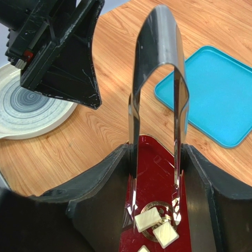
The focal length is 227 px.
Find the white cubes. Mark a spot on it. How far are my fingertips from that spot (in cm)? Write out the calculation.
Where the fingertips would meet: pixel (154, 151), depth ≈ 14.9 cm
White cubes: pixel (146, 220), depth ≈ 30.7 cm
Ahead = object depth − fingertip depth = 30.7 − 14.9 = 15.8 cm
Right of the fingertips ≈ -1.2 cm
Down from the fingertips ≈ 11.4 cm
Straight-line distance = √(ahead² + right² + down²) = √(15.8² + (-1.2)² + 11.4²) = 19.5 cm
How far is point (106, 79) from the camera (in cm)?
45.9
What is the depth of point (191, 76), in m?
0.458
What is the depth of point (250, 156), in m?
0.374
